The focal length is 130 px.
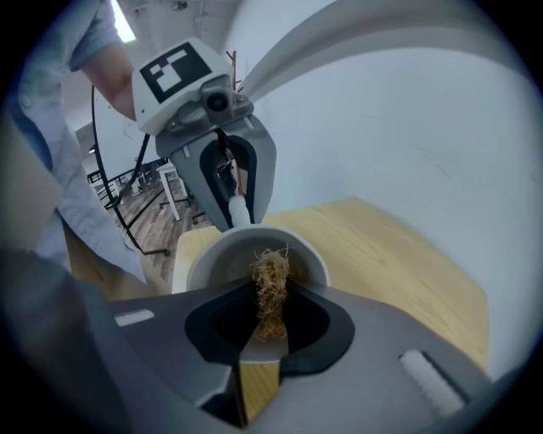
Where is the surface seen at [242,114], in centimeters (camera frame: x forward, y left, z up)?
(10.3, 2.9, 9.7)

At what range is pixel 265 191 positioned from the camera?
0.116 meters

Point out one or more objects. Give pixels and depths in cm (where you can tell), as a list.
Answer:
- cup (255, 254)
- tan fibre scrubber (269, 284): 9.1 cm

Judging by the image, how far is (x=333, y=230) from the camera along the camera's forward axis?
0.293m

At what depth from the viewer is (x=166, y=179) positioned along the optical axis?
123.0 centimetres

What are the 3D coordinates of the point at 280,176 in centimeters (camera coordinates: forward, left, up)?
(94.7, -6.1, 28.7)

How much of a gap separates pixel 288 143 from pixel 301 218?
24.61 inches

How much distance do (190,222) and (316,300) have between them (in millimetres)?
1678

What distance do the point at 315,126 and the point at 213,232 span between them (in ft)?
2.096

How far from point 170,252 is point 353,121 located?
161.0cm

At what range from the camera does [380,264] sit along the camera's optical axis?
0.668 ft

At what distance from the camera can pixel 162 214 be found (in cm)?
152.6

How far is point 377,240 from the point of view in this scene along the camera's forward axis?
10.20 inches

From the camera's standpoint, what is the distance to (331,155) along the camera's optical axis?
0.518 meters

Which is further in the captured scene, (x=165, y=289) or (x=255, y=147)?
(x=165, y=289)

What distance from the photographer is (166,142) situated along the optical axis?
9.3cm

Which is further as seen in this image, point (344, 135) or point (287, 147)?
point (287, 147)

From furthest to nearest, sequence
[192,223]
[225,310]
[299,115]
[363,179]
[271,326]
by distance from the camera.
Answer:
[192,223] → [299,115] → [363,179] → [271,326] → [225,310]
